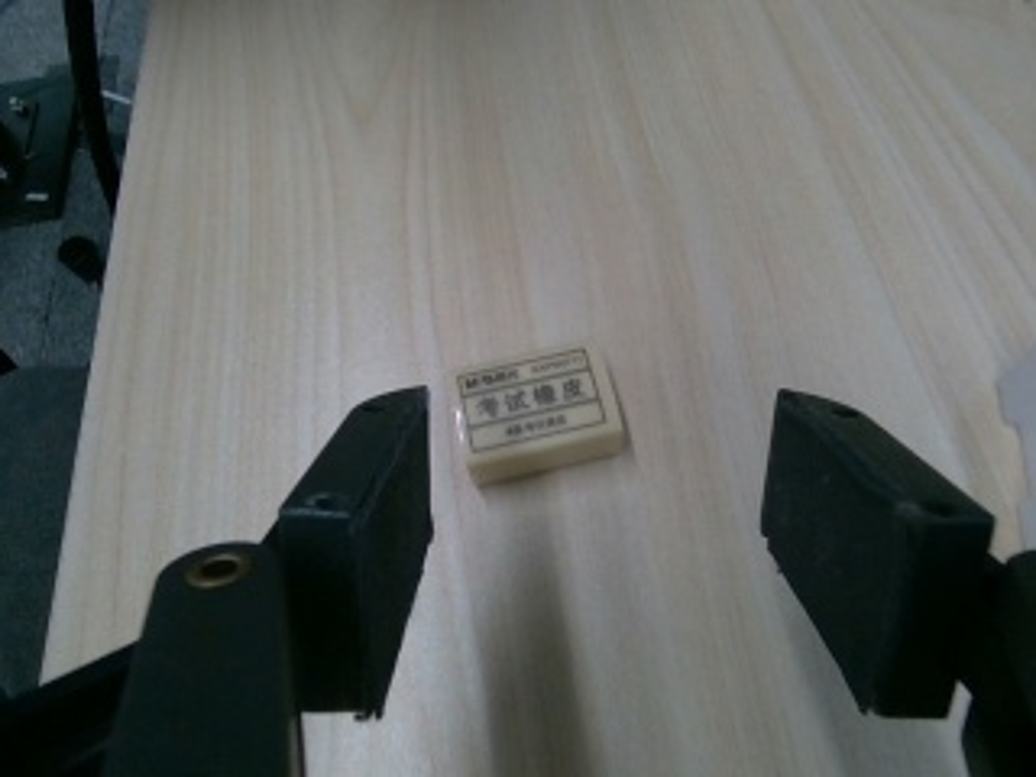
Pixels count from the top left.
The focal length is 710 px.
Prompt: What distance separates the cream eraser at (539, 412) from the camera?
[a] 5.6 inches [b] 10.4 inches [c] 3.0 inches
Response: a

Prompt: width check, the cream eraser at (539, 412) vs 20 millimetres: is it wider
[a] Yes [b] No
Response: a

